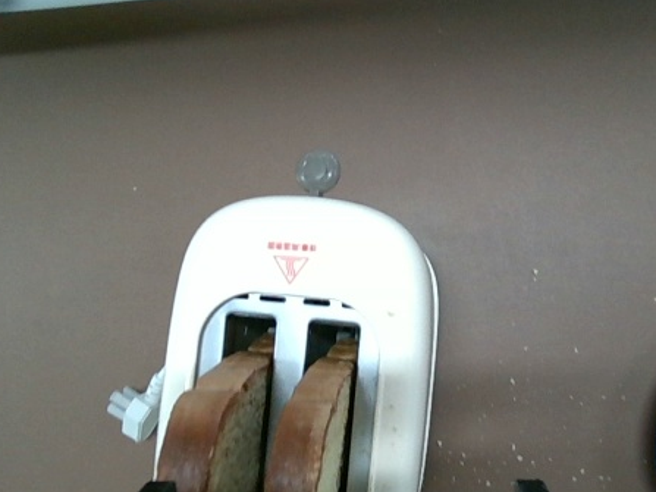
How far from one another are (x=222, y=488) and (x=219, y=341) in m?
0.08

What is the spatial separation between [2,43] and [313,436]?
47.0 centimetres

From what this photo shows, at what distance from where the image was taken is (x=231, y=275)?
0.28m

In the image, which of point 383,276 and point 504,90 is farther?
point 504,90

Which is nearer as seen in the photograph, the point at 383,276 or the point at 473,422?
the point at 383,276

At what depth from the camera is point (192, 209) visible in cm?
46.2

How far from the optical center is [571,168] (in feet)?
1.35

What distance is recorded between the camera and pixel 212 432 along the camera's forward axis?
210 millimetres

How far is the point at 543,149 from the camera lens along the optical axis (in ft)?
1.37

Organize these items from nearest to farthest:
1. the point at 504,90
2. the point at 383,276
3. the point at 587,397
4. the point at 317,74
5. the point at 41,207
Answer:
the point at 383,276
the point at 587,397
the point at 504,90
the point at 317,74
the point at 41,207

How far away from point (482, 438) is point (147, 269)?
0.29 m

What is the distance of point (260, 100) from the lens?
0.46 m

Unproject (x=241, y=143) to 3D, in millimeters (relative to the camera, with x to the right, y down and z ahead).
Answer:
(-67, -80, 461)

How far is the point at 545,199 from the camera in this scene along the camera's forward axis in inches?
16.26

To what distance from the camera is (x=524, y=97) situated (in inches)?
16.70

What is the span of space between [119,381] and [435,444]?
0.822 ft

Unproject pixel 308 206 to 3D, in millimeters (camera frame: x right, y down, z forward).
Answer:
(-9, -19, 282)

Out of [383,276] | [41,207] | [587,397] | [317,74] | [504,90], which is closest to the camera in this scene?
[383,276]

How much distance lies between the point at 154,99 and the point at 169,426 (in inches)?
13.17

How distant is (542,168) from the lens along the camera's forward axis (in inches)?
16.37

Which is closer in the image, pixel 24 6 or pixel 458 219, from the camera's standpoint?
pixel 458 219

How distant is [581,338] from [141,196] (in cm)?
35.8

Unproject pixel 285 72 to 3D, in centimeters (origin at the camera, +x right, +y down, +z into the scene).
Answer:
(-3.3, -13.6, 46.1)
